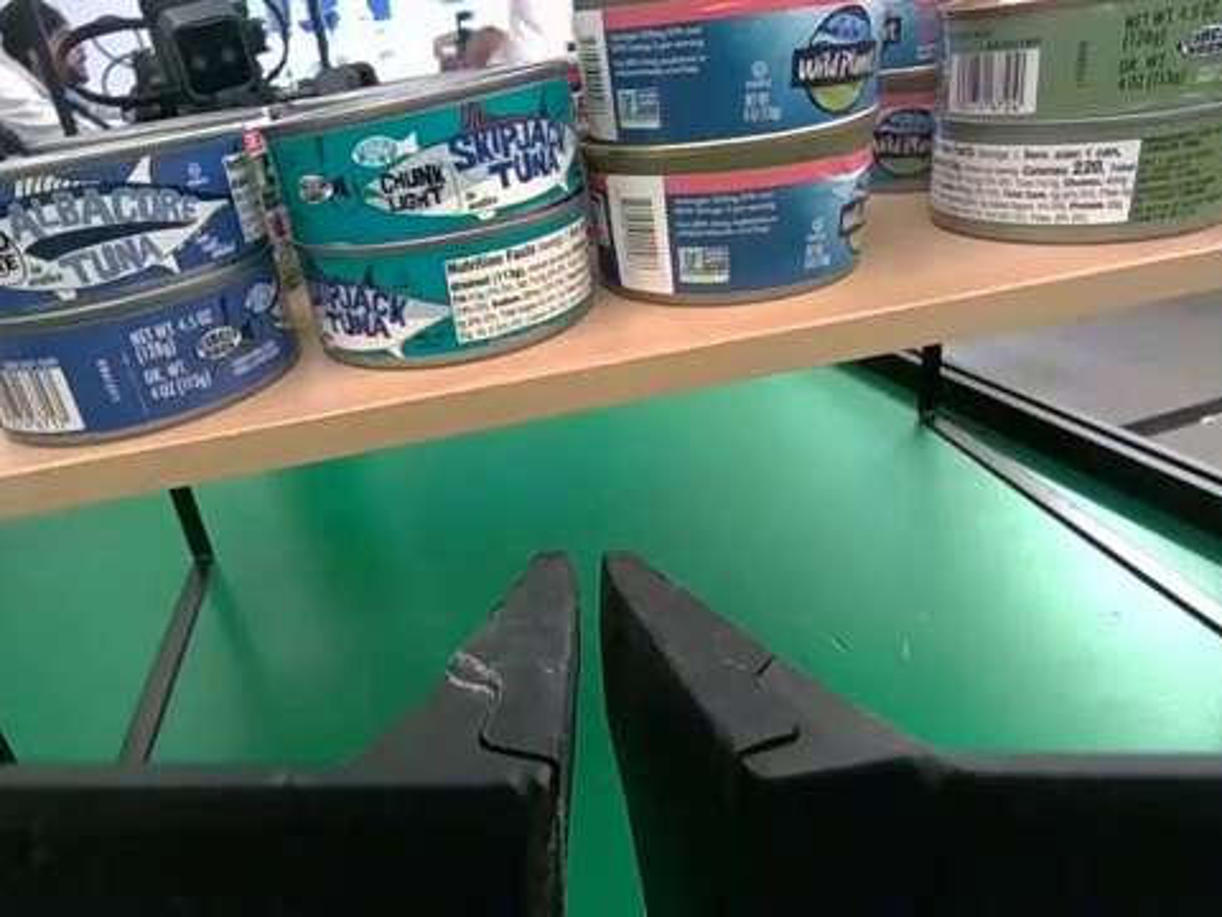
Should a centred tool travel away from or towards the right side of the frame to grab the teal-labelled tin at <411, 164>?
away from

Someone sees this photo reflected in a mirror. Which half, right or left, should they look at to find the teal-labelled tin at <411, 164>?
right

